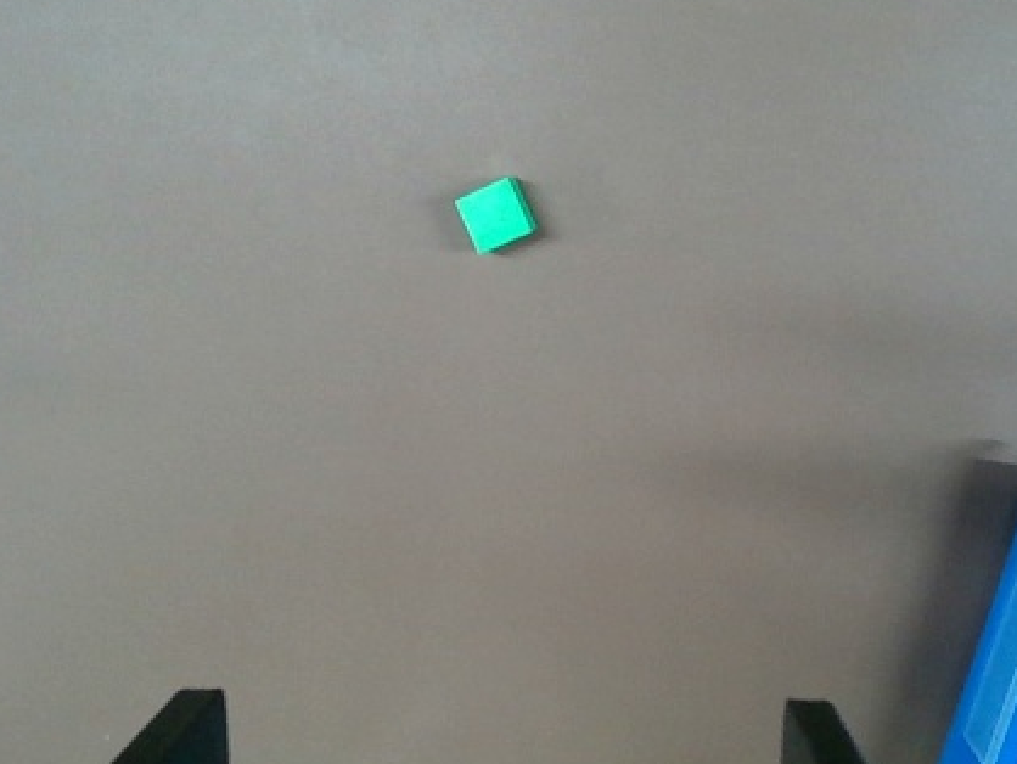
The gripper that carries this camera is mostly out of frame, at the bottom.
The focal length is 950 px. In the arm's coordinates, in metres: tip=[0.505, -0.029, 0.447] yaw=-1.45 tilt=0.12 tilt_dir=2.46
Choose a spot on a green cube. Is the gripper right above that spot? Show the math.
Green cube: pixel (495, 215)
Where the gripper would land: (607, 381)
Gap right in the picture ≈ -0.062 m
Gap up in the picture ≈ 0.104 m
Picture right, in the arm's axes = (cos(yaw), sin(yaw)) = (cos(-1.45), sin(-1.45)) = (0.121, -0.993)
Picture up, in the arm's axes = (-sin(yaw), cos(yaw)) = (0.993, 0.121)
Move = gap right × picture right + gap up × picture up = -0.062 × (0.121, -0.993) + 0.104 × (0.993, 0.121) = (0.096, 0.074) m
Goal = tip + move = (0.505, -0.029) + (0.096, 0.074) = (0.601, 0.045) m
Distance to move = √(0.096² + 0.074²) = 0.121 m
Lined up (within 0.02 m)? 0.121 ≥ 0.02, so no
